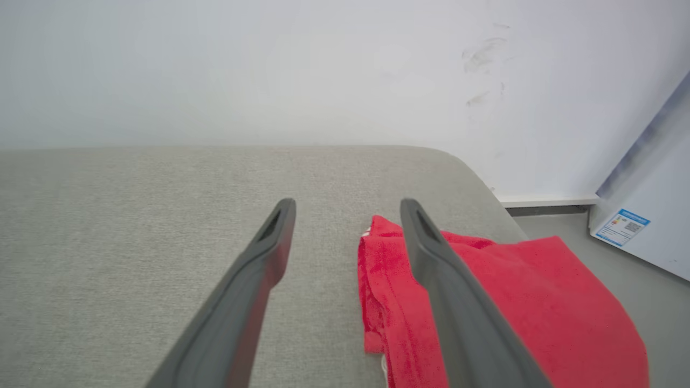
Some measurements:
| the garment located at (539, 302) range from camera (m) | 0.21 |
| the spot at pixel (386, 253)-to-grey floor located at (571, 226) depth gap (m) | 0.54 |
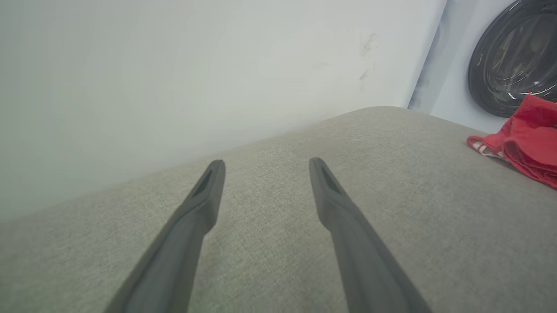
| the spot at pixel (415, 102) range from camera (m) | 0.95 |
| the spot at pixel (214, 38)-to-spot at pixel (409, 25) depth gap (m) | 0.34 |
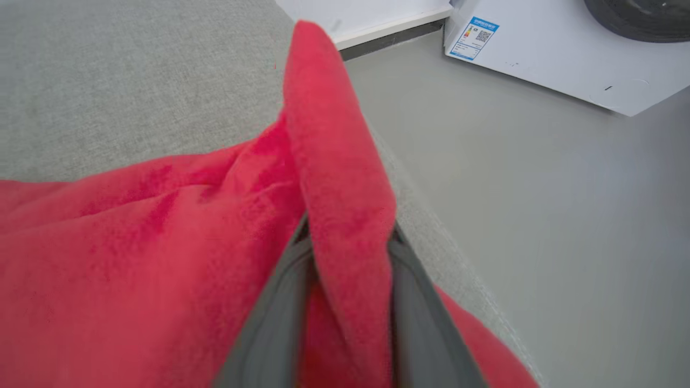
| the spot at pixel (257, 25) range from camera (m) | 0.21 |
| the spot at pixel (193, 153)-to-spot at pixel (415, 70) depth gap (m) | 0.46 |
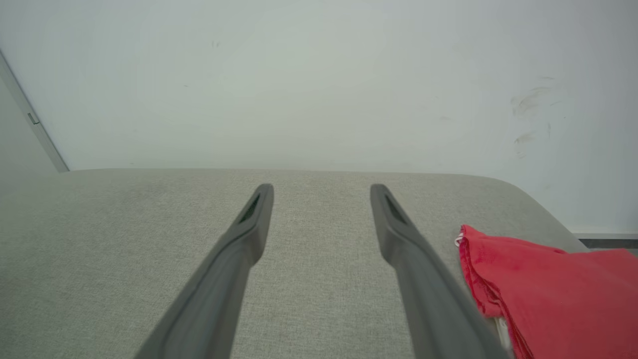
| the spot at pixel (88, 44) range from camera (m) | 0.61 |
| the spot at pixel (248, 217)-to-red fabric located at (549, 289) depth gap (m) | 0.14 |
